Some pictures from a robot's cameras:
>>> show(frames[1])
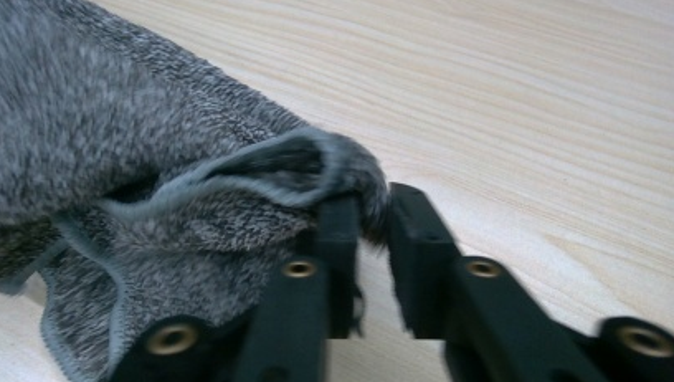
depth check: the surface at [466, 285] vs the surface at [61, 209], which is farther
surface at [61, 209]
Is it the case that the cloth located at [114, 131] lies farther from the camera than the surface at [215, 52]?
no
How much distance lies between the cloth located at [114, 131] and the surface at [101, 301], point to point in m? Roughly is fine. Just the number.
0.06
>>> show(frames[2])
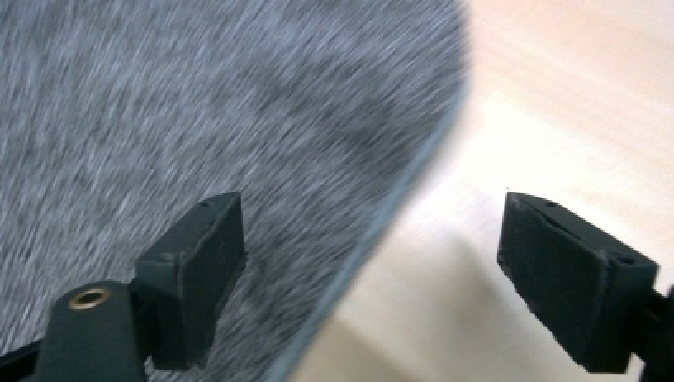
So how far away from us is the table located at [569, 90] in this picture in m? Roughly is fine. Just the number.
0.13
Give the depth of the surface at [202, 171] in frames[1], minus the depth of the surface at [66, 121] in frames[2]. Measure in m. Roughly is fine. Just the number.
-0.02
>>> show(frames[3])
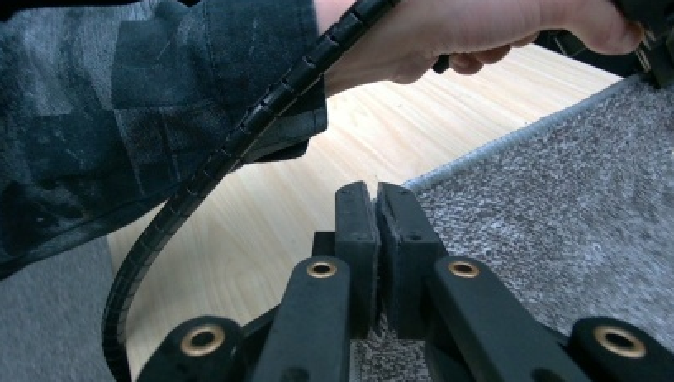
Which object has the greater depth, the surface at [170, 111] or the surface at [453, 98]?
surface at [453, 98]
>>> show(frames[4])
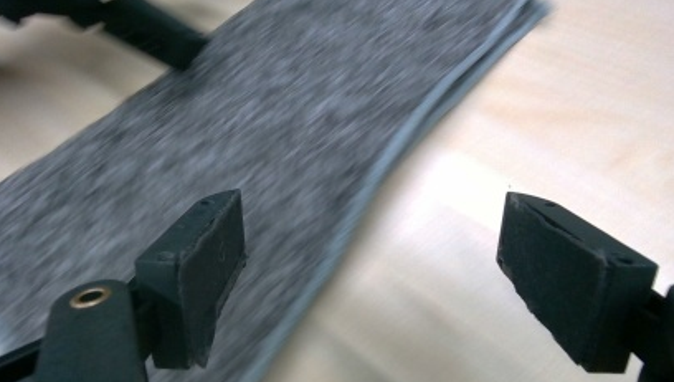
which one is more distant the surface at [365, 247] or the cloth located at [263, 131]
cloth located at [263, 131]
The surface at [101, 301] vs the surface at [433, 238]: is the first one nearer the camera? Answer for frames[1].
no
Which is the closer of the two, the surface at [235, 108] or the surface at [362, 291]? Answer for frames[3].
surface at [362, 291]
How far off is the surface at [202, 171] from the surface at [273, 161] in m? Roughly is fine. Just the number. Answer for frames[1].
0.02
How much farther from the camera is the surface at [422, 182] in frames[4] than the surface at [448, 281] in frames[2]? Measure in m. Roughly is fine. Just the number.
0.04
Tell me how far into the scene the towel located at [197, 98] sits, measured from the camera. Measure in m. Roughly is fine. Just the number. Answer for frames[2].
0.13
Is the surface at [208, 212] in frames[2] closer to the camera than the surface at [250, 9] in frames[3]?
yes
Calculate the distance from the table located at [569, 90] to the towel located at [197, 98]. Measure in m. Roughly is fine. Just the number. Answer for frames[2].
0.14
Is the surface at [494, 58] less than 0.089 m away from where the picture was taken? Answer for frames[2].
no
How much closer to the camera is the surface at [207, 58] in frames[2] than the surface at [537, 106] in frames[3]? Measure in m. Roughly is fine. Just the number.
0.26
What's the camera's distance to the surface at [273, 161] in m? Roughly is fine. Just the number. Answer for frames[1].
0.10
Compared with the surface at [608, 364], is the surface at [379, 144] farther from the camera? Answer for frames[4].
yes
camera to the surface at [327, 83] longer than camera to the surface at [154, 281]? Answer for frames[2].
yes
